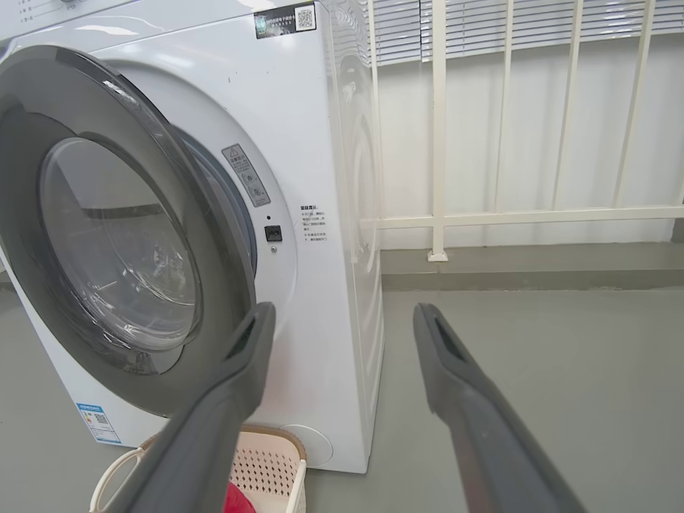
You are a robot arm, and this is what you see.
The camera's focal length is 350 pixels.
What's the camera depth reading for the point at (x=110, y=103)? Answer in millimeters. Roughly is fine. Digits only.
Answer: 342
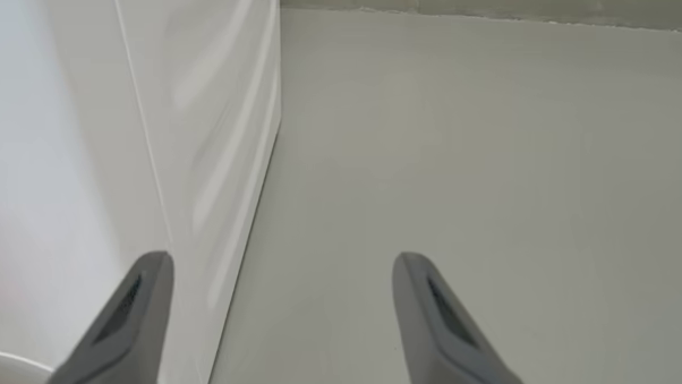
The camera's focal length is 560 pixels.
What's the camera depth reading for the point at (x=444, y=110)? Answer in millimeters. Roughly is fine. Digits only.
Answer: 809
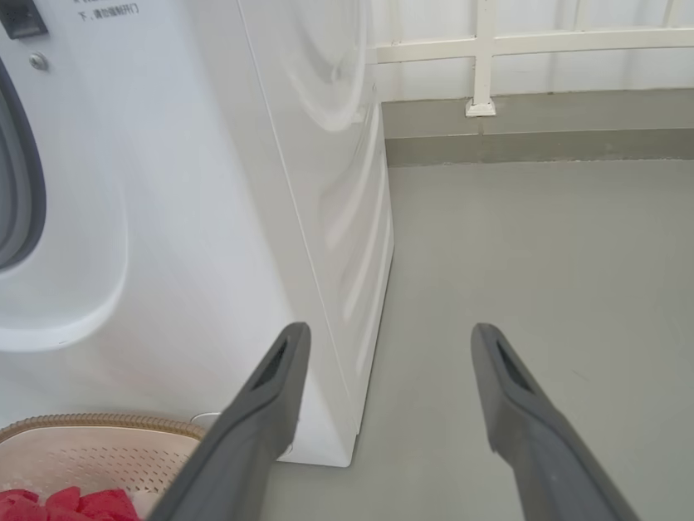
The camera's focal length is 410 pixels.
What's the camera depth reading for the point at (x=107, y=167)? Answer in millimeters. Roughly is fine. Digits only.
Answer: 262
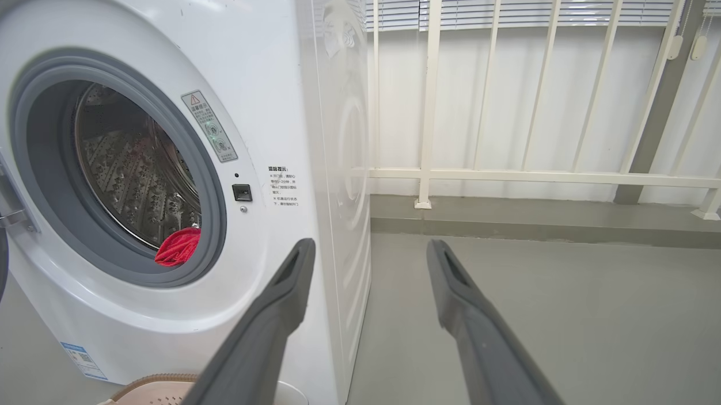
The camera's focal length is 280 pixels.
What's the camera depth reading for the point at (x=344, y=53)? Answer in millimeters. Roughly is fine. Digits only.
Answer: 422
